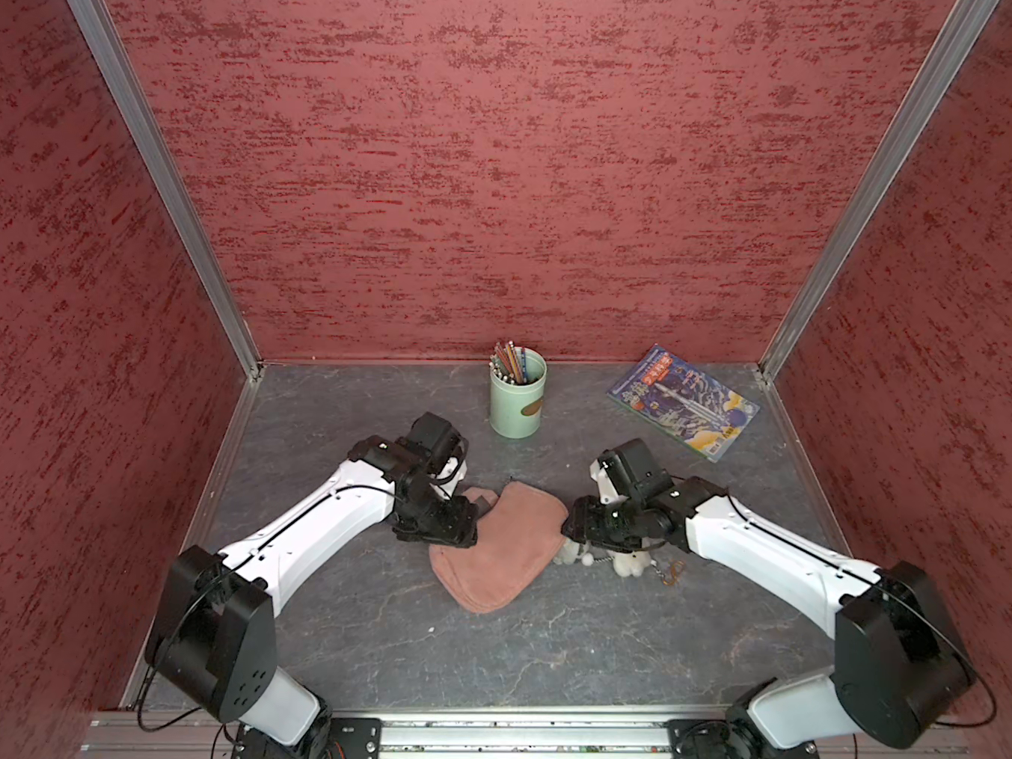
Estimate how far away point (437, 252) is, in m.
1.046
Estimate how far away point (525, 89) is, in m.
0.817
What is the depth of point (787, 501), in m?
1.016
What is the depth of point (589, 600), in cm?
89.6
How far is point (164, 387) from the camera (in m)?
0.943
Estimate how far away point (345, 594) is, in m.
0.899
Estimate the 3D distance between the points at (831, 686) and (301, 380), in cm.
106.8
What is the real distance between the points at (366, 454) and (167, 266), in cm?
63.1
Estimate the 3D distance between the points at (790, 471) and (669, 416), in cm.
24.9
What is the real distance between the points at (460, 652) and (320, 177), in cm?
81.9
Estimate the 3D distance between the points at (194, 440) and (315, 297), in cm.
36.8
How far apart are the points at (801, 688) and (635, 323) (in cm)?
78.8
